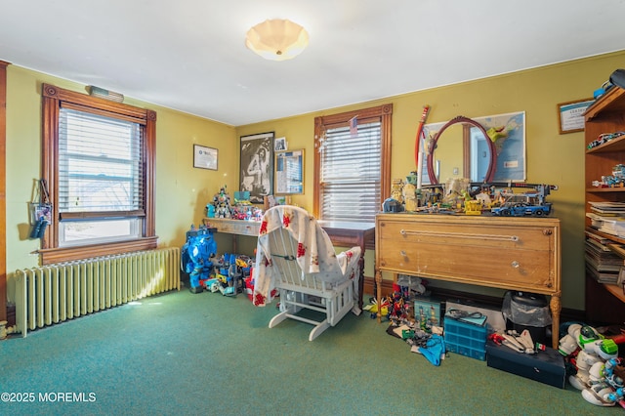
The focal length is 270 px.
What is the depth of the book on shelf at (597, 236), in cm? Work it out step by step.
Edges: (584, 231), (613, 242)
True size: about 22.9 cm
Size in pixels = sqrt((613 - 584)^2 + (242 - 231)^2) = 31 px
Depth = focal length * true size / size in pixels = 270 * 22.9 / 31 = 199.5 cm
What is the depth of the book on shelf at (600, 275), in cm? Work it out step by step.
Edges: (586, 272), (617, 278)
True size: about 22.6 cm
Size in pixels = sqrt((617 - 586)^2 + (278 - 272)^2) = 32 px
Depth = focal length * true size / size in pixels = 270 * 22.6 / 32 = 190.7 cm
